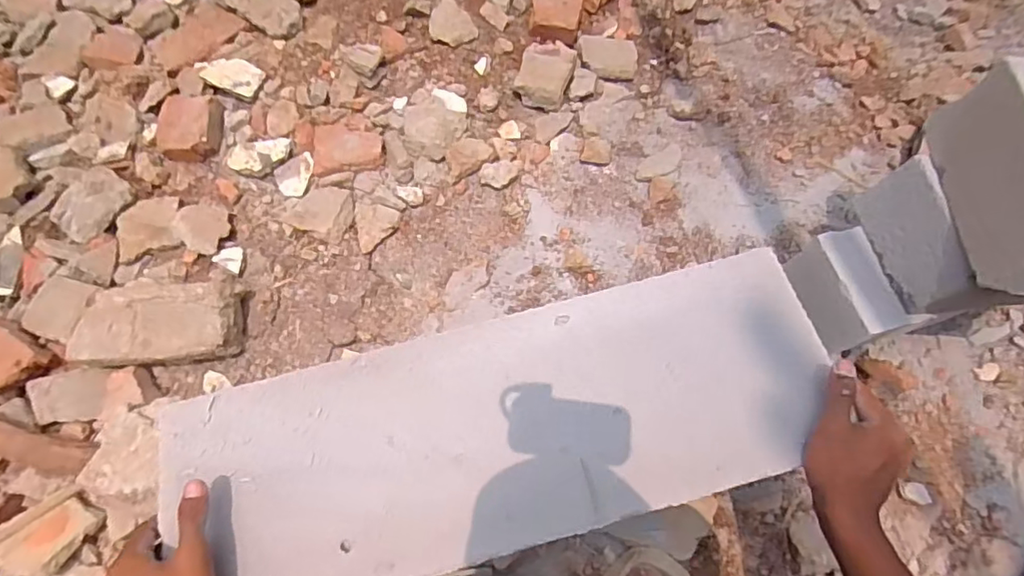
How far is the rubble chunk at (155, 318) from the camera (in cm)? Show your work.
Opposite edges: (73, 329), (244, 320)
Physical span ≈ 22.3 cm
Span in pixels = sqrt((244 - 73)^2 + (329 - 320)^2) = 171 px
Focal length ≈ 550 px
Depth = focal length * physical span / span in pixels = 550 * 22.3 / 171 = 71.7 cm
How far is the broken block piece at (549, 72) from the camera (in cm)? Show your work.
Opposite edges: (555, 43), (533, 108)
Physical span ≈ 10.9 cm
Span in pixels = sqrt((555 - 533)^2 + (108 - 43)^2) = 69 px
Depth = focal length * physical span / span in pixels = 550 * 10.9 / 69 = 86.9 cm
